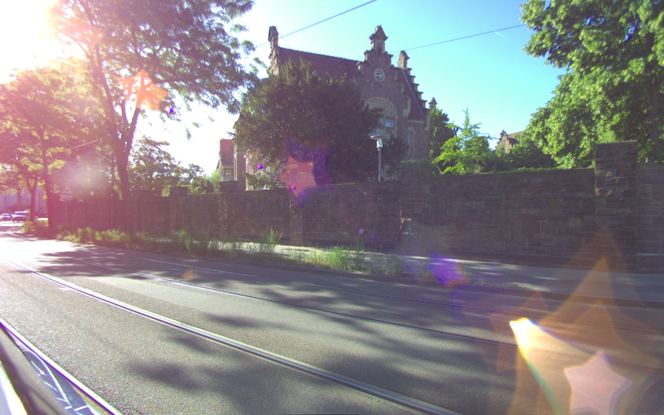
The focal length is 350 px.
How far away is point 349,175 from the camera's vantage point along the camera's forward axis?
19.9 metres

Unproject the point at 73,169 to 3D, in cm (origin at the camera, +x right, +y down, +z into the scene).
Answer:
(-2640, -372, 3602)

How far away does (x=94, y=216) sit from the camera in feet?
88.9

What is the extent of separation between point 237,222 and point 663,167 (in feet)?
46.5

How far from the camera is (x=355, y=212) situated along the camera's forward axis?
1181 centimetres

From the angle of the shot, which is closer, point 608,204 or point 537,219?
point 608,204

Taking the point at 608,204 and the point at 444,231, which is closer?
the point at 608,204

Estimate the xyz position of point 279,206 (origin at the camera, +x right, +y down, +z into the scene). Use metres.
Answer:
(-1.93, 0.01, 14.12)

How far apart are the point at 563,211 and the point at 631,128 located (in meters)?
12.5

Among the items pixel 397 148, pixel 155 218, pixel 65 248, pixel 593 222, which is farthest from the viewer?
pixel 155 218

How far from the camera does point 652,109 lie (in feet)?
46.1

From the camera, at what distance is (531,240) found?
28.0ft

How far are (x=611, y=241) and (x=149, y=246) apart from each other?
14.8m

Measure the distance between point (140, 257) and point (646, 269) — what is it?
1444 centimetres

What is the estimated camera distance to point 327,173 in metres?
19.0

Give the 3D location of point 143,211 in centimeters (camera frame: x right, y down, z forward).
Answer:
(-1161, 31, 2180)

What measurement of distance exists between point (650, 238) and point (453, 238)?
4060 millimetres

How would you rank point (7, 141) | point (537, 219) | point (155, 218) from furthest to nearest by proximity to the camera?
point (7, 141) > point (155, 218) > point (537, 219)

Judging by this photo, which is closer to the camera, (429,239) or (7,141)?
(429,239)

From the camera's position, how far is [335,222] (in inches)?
486

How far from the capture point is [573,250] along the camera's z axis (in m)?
8.00

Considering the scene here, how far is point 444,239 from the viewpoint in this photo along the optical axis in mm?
9872

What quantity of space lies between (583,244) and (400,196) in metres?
4.73
